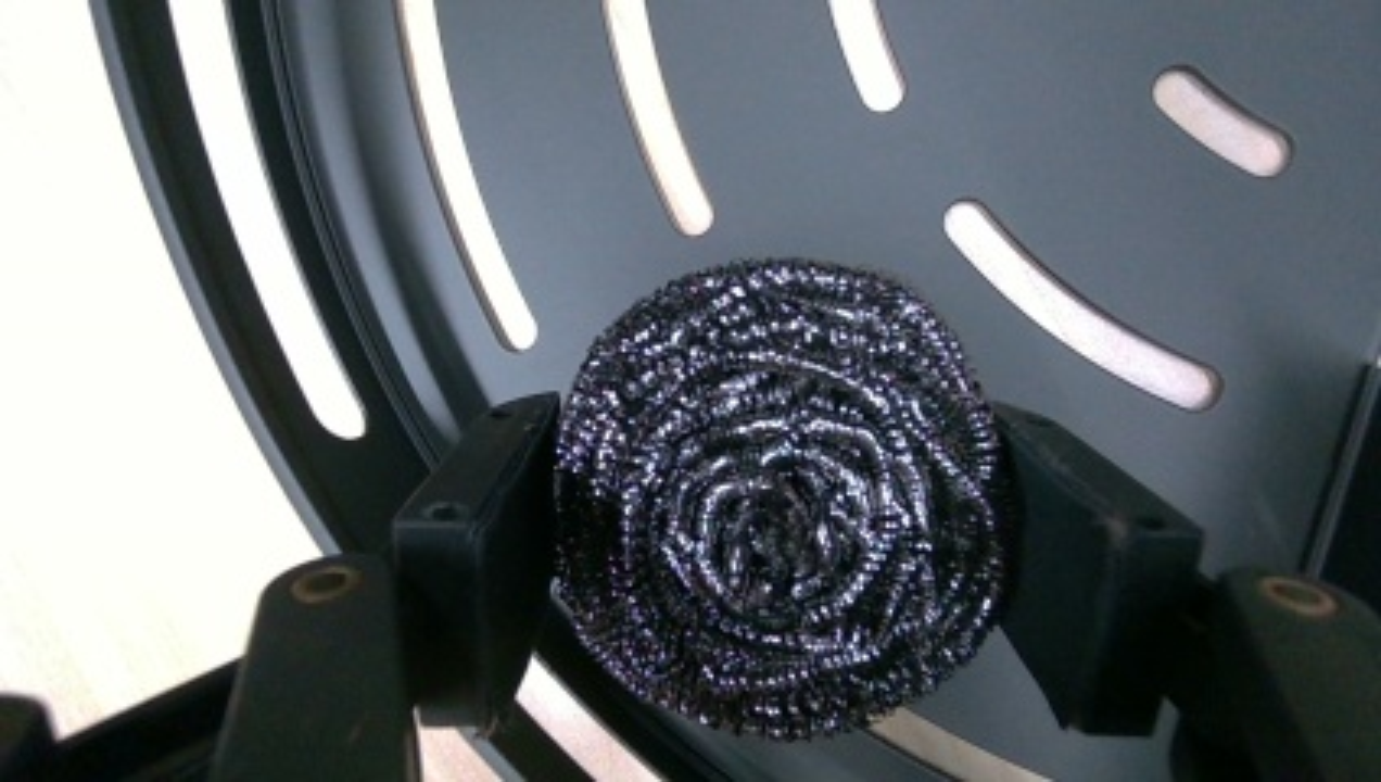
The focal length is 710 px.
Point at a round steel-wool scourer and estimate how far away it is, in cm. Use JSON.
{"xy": [783, 474], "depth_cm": 6.3}
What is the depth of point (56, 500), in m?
0.155
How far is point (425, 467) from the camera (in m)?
0.139
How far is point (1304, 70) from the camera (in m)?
0.115
